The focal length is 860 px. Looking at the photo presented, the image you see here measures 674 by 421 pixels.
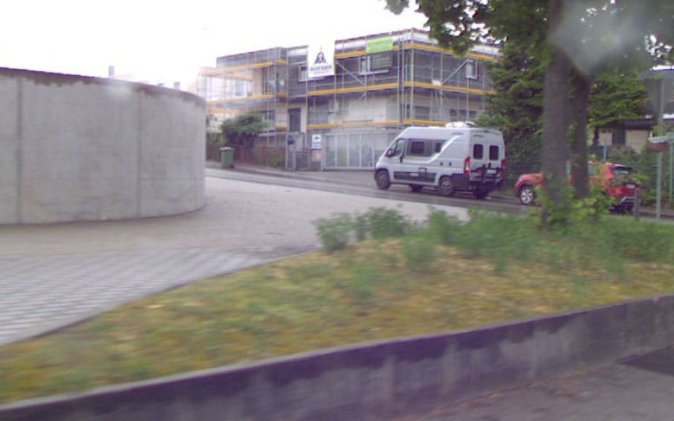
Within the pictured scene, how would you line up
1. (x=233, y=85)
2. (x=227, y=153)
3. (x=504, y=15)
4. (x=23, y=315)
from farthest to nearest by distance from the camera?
(x=233, y=85) → (x=227, y=153) → (x=504, y=15) → (x=23, y=315)

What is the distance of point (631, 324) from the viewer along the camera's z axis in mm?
6806

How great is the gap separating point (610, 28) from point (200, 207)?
337 inches

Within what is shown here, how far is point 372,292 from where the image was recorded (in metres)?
5.86

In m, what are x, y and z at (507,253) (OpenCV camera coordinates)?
(1.56, 0.38, 8.07)

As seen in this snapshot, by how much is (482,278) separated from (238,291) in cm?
227

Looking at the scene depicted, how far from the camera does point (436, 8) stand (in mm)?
15766

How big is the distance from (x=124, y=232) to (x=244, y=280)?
6455mm

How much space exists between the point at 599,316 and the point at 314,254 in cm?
239

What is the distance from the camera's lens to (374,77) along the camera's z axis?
50.0 m

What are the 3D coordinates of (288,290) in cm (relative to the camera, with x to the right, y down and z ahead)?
(-33, 51, 567)

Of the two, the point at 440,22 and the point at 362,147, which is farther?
the point at 362,147

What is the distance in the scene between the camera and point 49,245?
32.1ft

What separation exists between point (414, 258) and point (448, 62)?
44410 mm

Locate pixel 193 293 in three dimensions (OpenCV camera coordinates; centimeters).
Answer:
(-89, 49, 526)

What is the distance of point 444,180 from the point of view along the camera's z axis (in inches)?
1246

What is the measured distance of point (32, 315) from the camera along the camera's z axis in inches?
221

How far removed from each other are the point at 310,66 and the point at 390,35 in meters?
6.58

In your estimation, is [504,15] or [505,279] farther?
[504,15]

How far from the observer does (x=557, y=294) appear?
6816 millimetres

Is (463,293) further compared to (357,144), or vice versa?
(357,144)

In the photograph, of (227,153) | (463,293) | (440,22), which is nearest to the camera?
(463,293)

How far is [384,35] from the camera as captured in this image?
4836 centimetres
